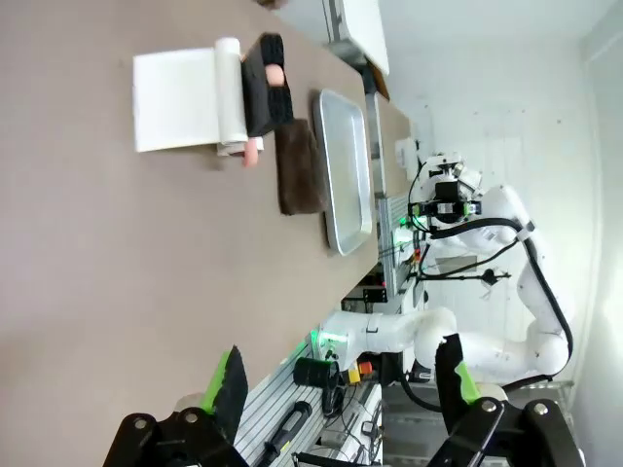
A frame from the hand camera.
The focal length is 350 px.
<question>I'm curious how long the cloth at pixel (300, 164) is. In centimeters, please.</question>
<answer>16.4 cm</answer>
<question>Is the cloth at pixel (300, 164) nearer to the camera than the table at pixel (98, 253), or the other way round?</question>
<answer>the table</answer>
